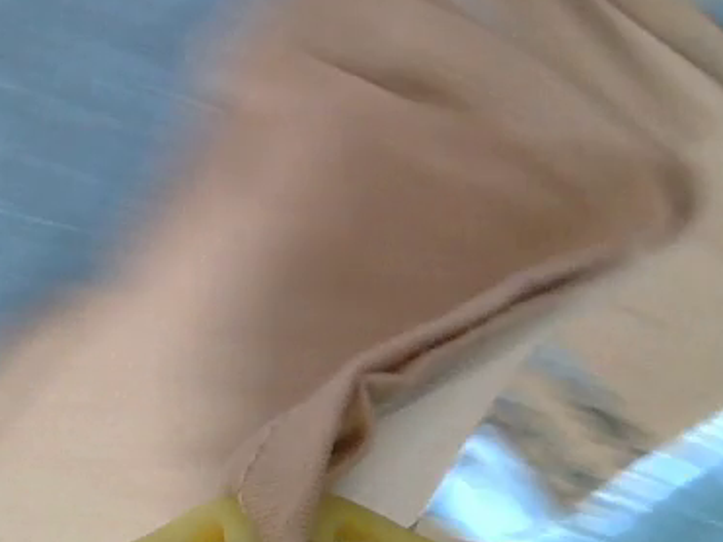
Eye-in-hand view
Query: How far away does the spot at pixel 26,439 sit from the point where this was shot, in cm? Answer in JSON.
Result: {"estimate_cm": 24.6}
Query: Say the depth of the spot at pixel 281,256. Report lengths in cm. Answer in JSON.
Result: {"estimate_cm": 20.4}
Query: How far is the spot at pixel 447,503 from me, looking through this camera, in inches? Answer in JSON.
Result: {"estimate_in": 8.3}
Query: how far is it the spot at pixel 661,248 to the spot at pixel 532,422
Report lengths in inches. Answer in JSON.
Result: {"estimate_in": 2.1}
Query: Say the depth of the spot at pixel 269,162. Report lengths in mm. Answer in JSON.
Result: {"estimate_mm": 198}
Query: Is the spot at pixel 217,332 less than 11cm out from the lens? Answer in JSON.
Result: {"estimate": false}
